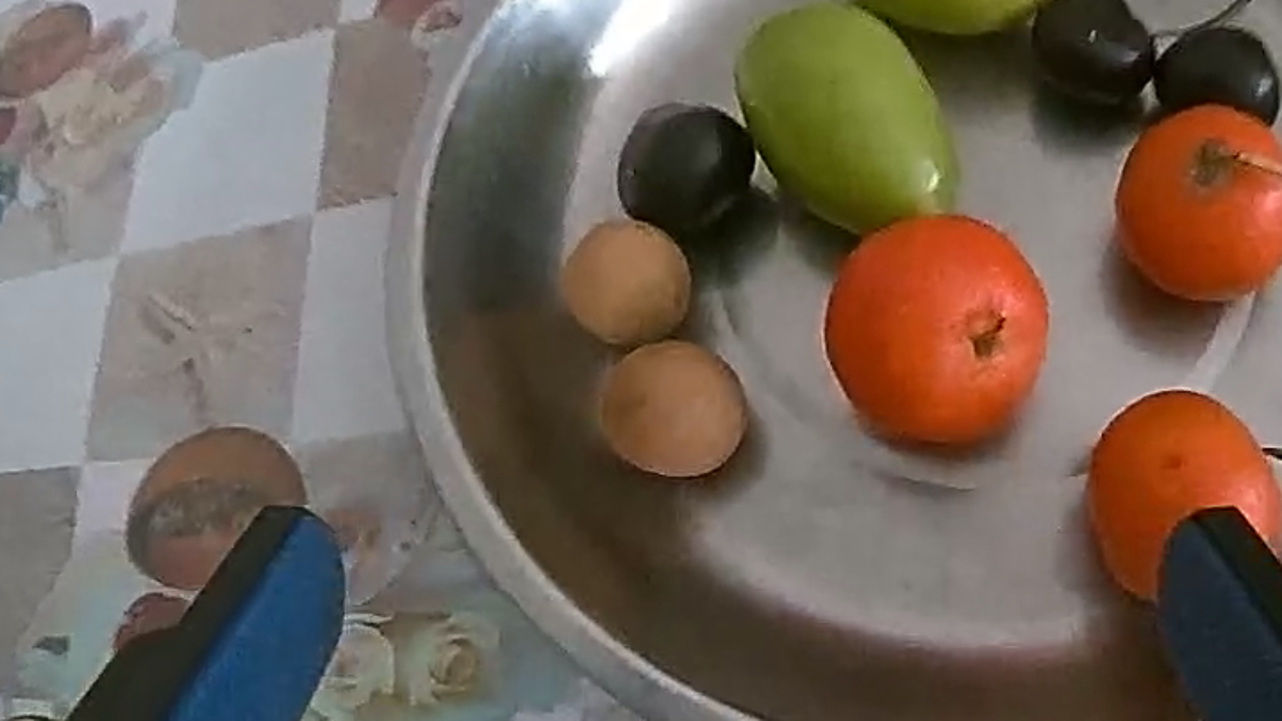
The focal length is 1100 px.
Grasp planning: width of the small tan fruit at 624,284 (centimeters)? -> 2.5
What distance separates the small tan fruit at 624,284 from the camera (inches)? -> 8.3
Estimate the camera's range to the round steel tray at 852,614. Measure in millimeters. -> 187
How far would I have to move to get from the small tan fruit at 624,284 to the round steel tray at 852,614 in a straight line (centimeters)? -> 7.6
